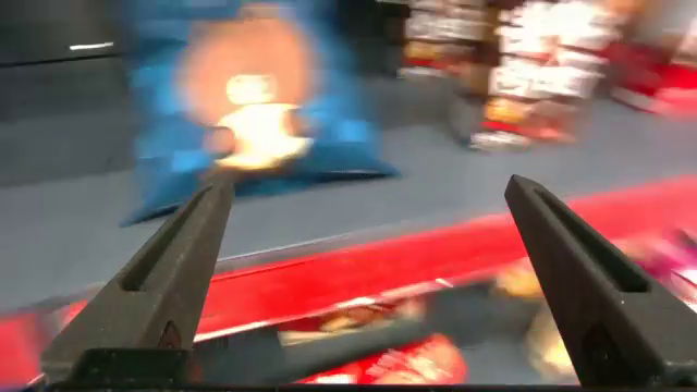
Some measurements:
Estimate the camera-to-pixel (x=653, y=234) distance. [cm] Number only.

27.3

